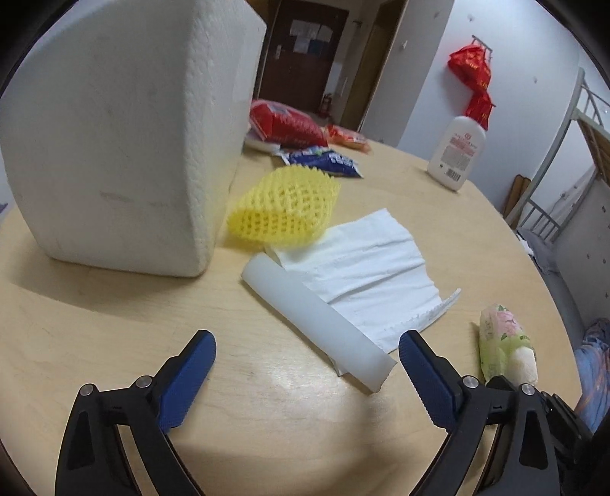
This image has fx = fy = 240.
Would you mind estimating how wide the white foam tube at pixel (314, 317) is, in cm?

about 2.2 centimeters

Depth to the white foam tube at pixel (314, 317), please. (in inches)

about 5.2 inches

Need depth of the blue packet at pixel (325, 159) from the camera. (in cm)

about 25.7 centimeters

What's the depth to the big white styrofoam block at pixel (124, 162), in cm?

about 7.2 centimeters

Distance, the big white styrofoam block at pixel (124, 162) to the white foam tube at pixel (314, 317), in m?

about 0.127 meters

